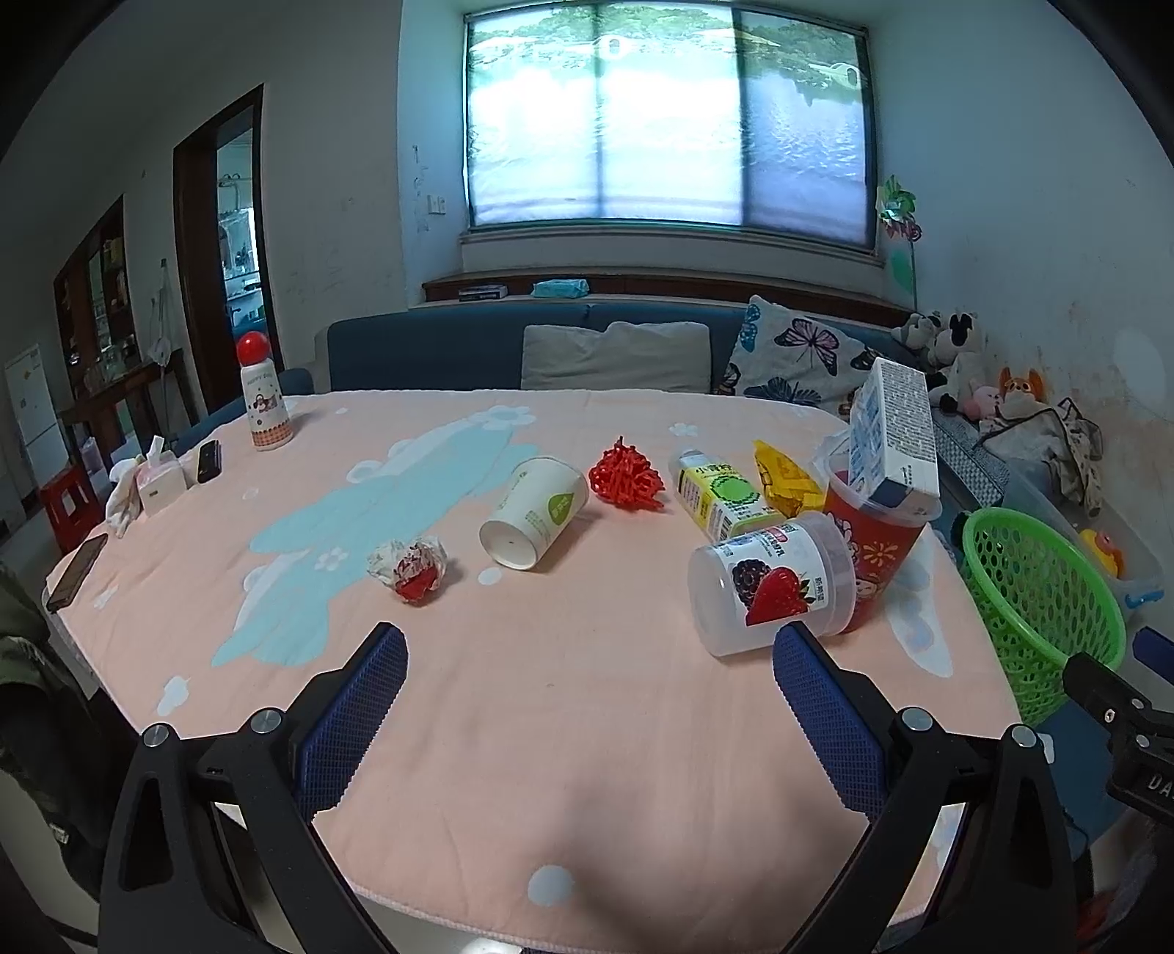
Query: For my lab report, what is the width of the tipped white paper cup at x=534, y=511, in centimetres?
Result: 5.4
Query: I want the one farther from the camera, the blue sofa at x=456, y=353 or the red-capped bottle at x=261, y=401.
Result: blue sofa
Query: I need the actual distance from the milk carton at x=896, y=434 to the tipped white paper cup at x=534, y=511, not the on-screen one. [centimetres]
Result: 26.3
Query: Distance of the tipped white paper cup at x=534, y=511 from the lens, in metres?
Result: 0.349
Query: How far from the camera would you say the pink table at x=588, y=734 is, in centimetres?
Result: 23.8
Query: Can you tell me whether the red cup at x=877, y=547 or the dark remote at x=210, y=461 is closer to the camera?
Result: red cup
